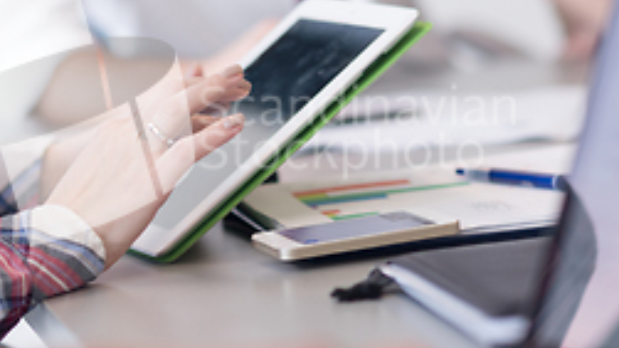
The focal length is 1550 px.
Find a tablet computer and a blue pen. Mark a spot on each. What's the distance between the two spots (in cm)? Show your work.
Tablet computer: at (284, 109), depth ~ 103.7 cm
Blue pen: at (514, 178), depth ~ 110.4 cm
Difference across the image ~ 17.5 cm
Depth difference = 110.4 - 103.7 = 6.7 cm
Straight-line distance = sqrt(difference across the image**2 + depth difference**2) = sqrt(17.5**2 + 6.7**2) = 18.7 cm
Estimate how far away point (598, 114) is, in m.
0.813
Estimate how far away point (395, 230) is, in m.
0.990
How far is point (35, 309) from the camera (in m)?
0.975
